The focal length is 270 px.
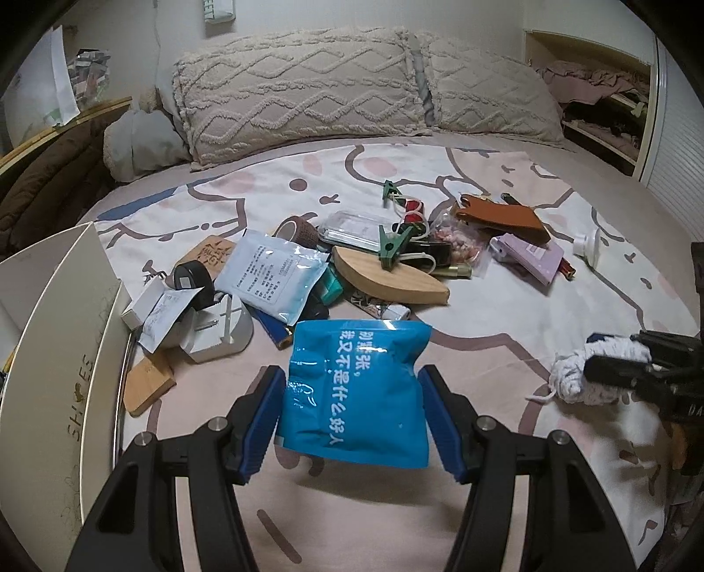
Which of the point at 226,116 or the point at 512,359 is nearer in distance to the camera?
the point at 512,359

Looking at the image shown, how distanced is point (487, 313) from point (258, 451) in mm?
196

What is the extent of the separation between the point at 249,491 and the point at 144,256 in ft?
1.069

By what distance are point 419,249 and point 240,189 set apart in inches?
11.38

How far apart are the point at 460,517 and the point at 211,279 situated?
0.278 meters

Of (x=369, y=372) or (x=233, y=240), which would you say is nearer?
(x=369, y=372)

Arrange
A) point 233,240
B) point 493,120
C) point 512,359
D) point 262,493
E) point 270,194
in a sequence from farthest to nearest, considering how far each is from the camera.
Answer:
1. point 493,120
2. point 270,194
3. point 233,240
4. point 512,359
5. point 262,493

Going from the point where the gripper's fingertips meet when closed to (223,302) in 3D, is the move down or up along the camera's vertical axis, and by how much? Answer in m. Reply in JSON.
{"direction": "up", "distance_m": 0.035}

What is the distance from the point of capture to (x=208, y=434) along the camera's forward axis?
6.8 centimetres

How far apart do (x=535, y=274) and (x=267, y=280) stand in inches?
9.59

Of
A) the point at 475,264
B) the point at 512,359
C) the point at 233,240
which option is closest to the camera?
the point at 512,359

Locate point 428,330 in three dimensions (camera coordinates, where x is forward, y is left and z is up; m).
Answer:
(0.117, -0.035, -0.012)

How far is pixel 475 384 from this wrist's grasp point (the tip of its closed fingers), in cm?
9.3

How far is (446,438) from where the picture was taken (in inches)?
3.05

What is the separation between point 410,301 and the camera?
0.207 m

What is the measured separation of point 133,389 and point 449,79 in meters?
0.981

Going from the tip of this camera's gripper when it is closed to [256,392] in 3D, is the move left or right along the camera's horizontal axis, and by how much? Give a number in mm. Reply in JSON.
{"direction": "left", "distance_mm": 35}

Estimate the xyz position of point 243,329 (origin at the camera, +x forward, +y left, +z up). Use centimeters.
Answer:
(19.8, 8.2, -2.1)

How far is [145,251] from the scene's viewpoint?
29.3 cm

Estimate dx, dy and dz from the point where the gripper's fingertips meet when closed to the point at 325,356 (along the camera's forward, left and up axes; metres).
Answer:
(-0.014, 0.010, 0.012)

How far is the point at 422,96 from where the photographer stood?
0.631 metres

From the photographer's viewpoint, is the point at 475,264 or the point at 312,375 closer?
the point at 312,375

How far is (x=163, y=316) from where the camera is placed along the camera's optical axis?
182 millimetres

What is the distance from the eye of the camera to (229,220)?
330mm

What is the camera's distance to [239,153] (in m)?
0.570

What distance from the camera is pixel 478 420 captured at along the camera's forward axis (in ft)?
0.241

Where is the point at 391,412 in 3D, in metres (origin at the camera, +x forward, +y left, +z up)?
(0.100, -0.017, -0.044)
